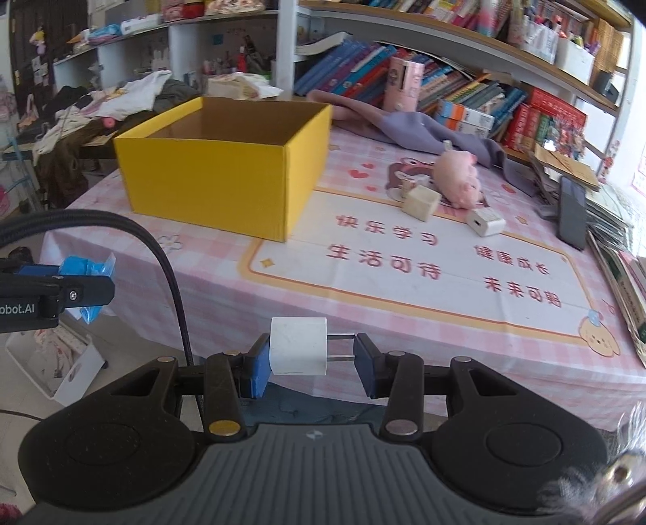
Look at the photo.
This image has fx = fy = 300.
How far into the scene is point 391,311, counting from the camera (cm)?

28.8 centimetres

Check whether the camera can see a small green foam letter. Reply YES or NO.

NO

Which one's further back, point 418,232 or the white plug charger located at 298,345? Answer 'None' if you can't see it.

point 418,232

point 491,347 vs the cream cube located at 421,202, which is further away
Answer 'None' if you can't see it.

the cream cube located at 421,202

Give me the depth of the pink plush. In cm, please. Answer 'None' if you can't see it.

42.3 centimetres

